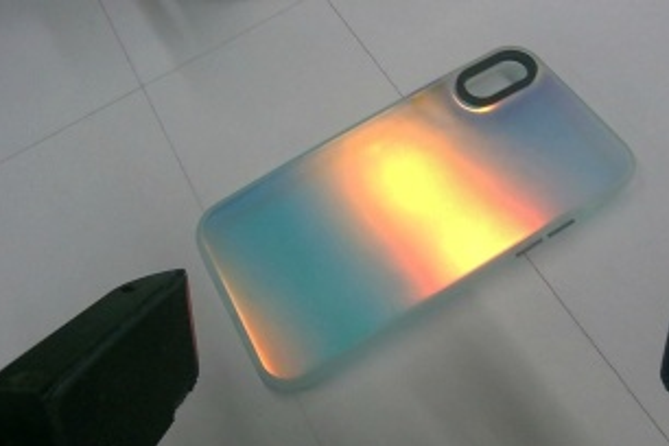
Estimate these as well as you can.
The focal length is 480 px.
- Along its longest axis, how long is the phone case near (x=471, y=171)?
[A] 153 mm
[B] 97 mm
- [A]
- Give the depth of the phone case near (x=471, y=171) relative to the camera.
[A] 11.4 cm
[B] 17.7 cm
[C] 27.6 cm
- [B]
